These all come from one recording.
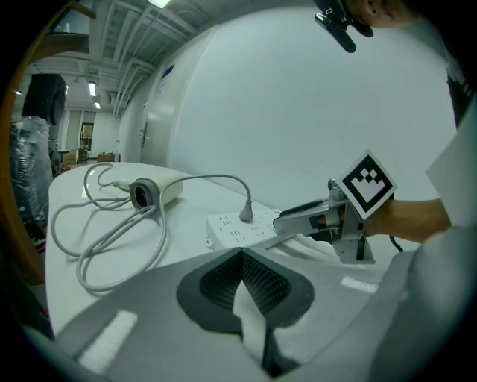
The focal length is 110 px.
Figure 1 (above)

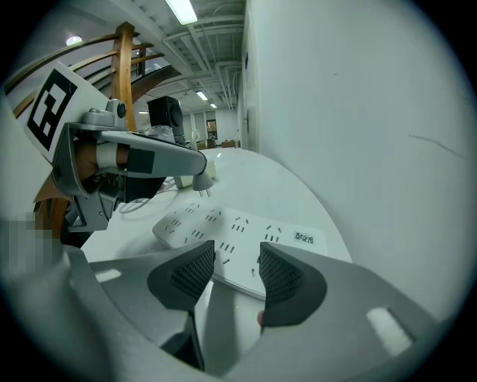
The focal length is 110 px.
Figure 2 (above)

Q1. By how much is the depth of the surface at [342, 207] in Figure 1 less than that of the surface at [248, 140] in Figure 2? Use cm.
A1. 151.7cm

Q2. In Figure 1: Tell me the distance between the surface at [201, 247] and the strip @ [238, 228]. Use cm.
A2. Approx. 6.7cm

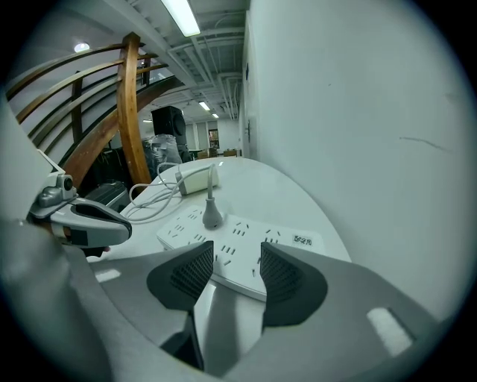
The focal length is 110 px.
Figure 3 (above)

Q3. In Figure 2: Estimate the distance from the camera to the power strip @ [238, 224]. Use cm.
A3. Approx. 14.6cm

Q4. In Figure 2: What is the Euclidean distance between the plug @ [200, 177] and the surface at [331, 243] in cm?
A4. Approx. 20.2cm

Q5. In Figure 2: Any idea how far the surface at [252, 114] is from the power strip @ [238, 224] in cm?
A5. Approx. 124.7cm

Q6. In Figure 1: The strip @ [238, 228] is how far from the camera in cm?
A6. Approx. 18.3cm

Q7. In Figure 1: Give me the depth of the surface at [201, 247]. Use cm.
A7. Approx. 15.6cm

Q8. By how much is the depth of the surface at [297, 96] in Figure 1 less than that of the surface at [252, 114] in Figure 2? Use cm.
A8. 75.6cm

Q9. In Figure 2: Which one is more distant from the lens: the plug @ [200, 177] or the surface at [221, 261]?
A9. The plug @ [200, 177]

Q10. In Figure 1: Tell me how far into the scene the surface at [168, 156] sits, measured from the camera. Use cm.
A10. Approx. 71.1cm

